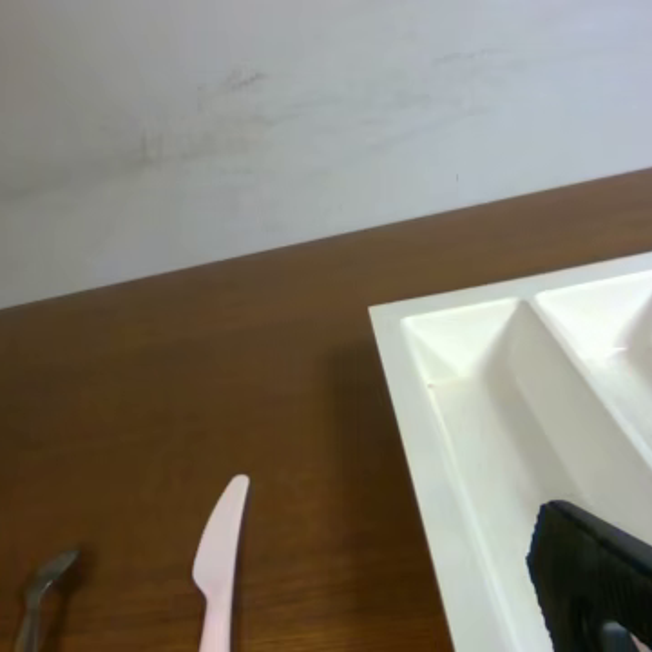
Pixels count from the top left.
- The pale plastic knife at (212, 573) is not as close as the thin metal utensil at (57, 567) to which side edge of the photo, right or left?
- Left.
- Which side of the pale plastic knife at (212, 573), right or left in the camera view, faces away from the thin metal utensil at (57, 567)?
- Right.
